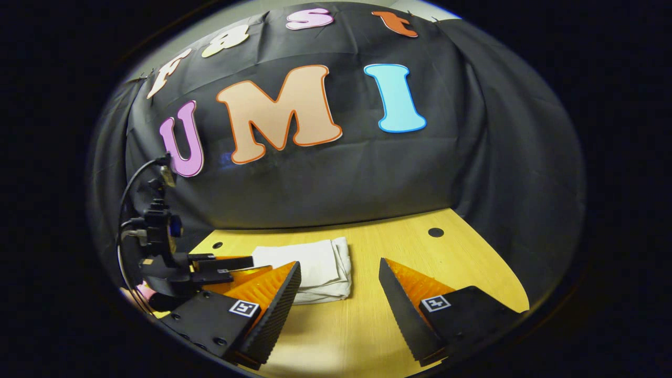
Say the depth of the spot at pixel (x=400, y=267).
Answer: about 12.7cm
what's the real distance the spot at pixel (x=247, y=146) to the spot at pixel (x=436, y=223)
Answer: about 72.0cm
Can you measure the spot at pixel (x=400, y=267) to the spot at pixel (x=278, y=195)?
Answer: about 52.6cm
